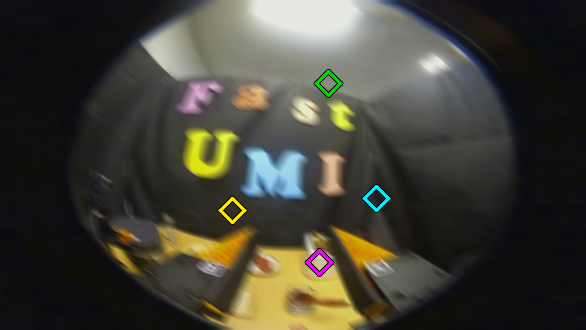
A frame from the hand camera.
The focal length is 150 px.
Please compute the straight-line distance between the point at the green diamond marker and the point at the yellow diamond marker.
That's roughly 2552 mm.
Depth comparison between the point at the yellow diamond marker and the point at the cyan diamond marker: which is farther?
It's the point at the cyan diamond marker.
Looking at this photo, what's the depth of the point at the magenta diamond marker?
Depth: 423 mm.
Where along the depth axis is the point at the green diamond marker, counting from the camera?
About 2123 mm from the camera.
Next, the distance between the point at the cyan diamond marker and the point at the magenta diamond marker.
They're about 712 mm apart.
